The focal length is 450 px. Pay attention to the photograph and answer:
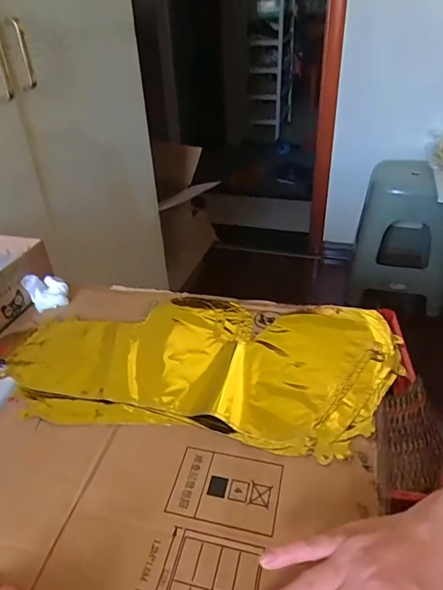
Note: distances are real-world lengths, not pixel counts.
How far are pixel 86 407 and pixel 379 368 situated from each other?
0.320m

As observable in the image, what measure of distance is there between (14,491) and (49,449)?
0.045m

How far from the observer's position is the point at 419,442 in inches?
28.30

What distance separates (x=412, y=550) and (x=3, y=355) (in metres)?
0.475

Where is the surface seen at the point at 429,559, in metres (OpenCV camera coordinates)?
(0.131, 0.166, 0.278)

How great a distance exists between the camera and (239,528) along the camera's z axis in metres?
0.351

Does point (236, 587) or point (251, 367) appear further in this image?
point (251, 367)

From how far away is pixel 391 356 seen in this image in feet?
1.682

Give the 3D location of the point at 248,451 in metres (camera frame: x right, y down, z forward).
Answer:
(0.025, 0.145, 0.409)

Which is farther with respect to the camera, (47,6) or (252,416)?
(47,6)

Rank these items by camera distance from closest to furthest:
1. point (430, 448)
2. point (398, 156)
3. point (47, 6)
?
1. point (430, 448)
2. point (47, 6)
3. point (398, 156)

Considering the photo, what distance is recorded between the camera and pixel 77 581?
324 mm

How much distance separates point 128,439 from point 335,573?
21.6cm

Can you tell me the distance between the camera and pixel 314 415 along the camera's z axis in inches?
17.30

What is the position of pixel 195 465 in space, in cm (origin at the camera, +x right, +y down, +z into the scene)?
(-2.4, 15.5, 40.0)

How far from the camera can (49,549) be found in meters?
0.345

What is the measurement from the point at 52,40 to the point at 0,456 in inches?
46.05

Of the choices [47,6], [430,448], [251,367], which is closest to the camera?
[251,367]

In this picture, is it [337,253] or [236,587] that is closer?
[236,587]

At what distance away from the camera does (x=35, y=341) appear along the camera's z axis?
55.5 centimetres

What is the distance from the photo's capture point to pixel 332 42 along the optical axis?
1.452 m

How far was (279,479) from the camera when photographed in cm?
38.6

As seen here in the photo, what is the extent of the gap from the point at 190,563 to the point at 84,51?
1.265 m
